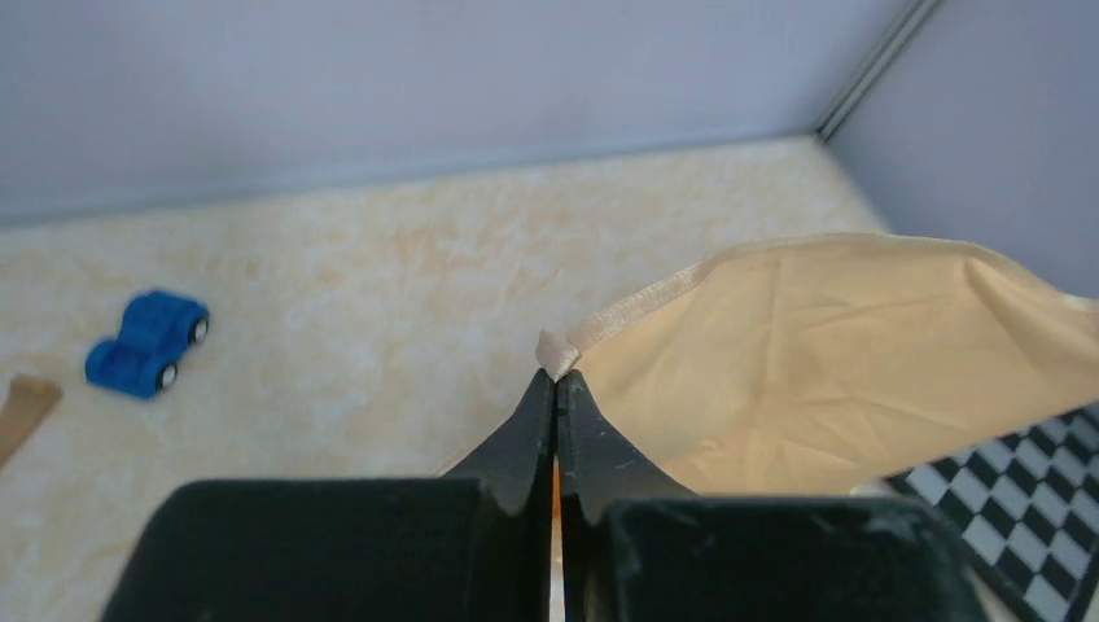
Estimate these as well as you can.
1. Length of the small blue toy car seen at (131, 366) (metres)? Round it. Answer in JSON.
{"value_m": 0.09}
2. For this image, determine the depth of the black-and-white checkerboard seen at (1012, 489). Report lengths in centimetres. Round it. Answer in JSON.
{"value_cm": 60}
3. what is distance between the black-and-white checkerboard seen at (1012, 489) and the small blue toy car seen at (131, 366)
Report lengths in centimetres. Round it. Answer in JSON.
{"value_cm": 87}
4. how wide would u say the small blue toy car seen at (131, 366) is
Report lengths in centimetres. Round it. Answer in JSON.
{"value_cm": 5}
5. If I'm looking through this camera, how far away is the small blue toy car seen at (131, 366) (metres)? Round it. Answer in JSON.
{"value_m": 0.46}
